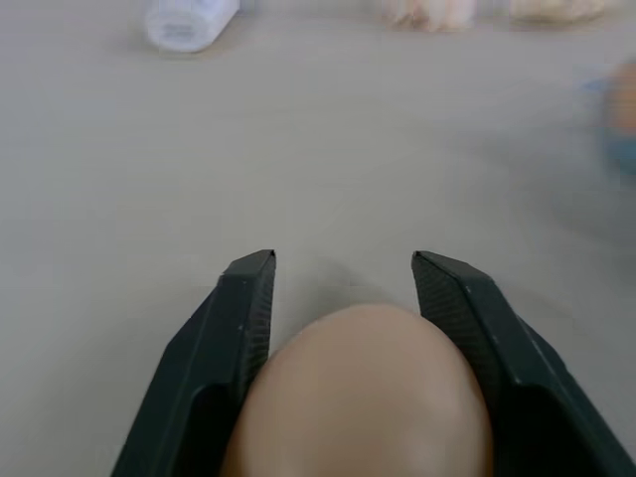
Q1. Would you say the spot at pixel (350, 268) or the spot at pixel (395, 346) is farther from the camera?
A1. the spot at pixel (350, 268)

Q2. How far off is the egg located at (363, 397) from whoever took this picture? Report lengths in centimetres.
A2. 6.0 cm

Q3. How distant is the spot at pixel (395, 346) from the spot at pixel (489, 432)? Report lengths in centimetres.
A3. 1.9 cm

